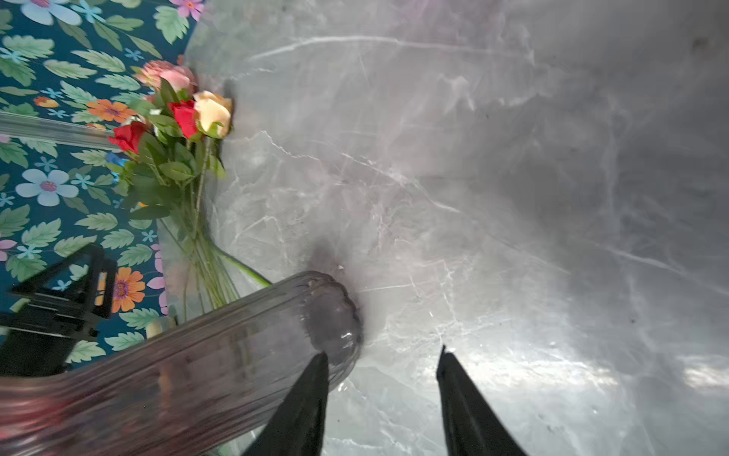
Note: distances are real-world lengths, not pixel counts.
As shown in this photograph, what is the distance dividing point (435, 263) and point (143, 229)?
86.3 centimetres

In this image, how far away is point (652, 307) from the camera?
12.3 cm

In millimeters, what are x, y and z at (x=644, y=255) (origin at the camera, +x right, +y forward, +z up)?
(131, 125, -15)

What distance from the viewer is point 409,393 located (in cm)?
20.9

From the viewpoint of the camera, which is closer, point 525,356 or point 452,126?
point 525,356

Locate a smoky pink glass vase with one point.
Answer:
[205,356]

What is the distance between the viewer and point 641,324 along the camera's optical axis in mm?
126

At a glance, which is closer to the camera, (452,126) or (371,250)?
(452,126)

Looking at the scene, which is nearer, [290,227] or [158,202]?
[290,227]

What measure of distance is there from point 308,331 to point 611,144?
0.217 m

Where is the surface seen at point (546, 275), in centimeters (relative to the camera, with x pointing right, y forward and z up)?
(10.0, 14.9, -2.9)

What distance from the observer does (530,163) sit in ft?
0.502

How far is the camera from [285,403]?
0.224 feet

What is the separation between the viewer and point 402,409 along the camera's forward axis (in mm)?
213

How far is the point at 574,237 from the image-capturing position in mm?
141

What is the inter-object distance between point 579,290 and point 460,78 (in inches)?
5.67

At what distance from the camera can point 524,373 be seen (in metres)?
0.157

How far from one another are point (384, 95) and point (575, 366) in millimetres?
216
